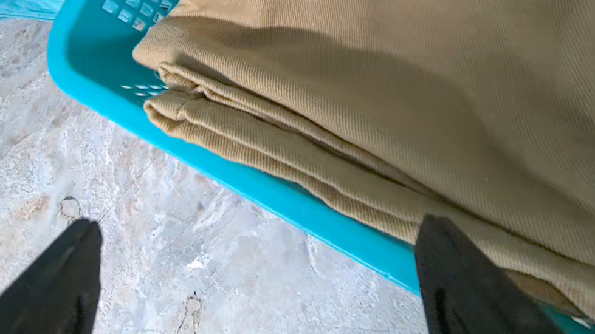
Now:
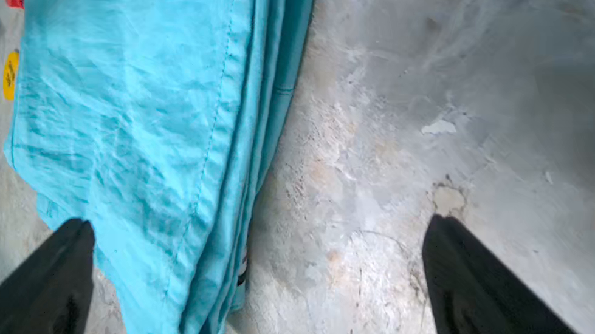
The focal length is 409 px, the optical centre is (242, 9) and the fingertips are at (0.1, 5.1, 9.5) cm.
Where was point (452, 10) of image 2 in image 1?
[210, 200]
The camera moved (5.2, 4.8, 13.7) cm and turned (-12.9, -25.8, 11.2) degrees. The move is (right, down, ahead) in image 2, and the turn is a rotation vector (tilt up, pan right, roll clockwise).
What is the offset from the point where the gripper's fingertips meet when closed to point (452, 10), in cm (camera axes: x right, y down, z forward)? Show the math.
Same point in image 1: (210, 200)
Lens distortion: small, but non-square pixels can throw off triangulation
Depth ≈ 13.6 cm
Right of the camera = (x - centre x) · depth / focal length = (452 - 242) · 13.6 / 409 = 7.0 cm
Down from the camera = (y - centre y) · depth / focal length = (10 - 9) · 13.6 / 409 = 0.0 cm
From the fingertips = (right, down, depth) - fingertips = (7.0, 0.0, 13.6) - (0.1, 5.1, 9.5) = (6.9, -5.1, 4.1) cm
If I closed now, would that point be between the fingertips? no
